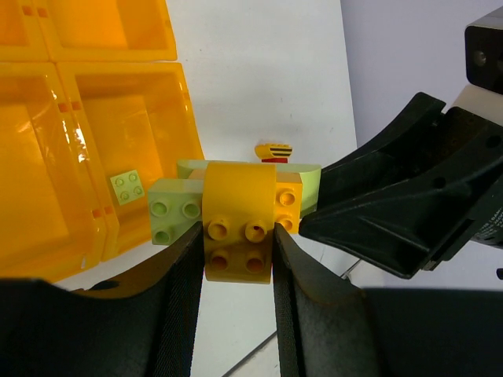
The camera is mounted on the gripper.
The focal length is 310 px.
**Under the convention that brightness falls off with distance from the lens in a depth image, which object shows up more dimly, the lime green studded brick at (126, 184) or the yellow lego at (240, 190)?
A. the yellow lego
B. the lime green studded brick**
B

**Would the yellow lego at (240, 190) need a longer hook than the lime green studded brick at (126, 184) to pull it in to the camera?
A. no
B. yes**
A

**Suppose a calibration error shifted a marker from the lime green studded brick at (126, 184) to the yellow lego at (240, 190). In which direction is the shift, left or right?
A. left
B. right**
B

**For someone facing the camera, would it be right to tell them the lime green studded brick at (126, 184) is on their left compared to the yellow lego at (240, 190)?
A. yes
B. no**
B

